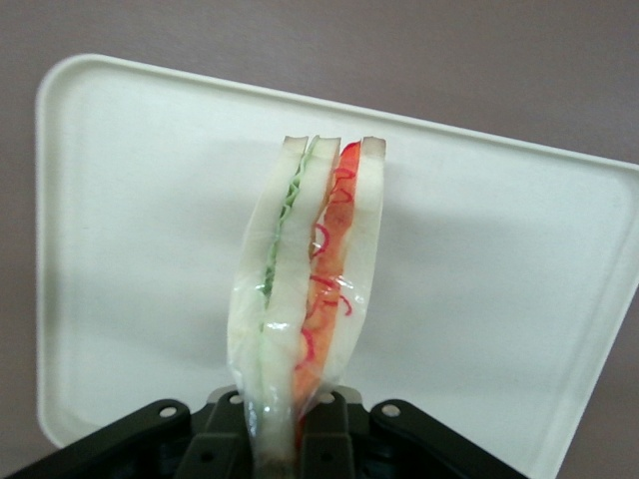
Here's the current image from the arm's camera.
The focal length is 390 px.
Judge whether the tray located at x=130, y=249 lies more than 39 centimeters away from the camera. no
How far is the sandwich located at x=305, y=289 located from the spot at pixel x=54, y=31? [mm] about 218 millimeters
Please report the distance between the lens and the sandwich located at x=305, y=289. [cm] about 11 centimeters
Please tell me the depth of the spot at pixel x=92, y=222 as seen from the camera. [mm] about 239 millimeters
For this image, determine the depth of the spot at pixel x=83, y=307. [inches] about 10 inches
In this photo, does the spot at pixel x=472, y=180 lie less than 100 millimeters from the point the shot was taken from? no
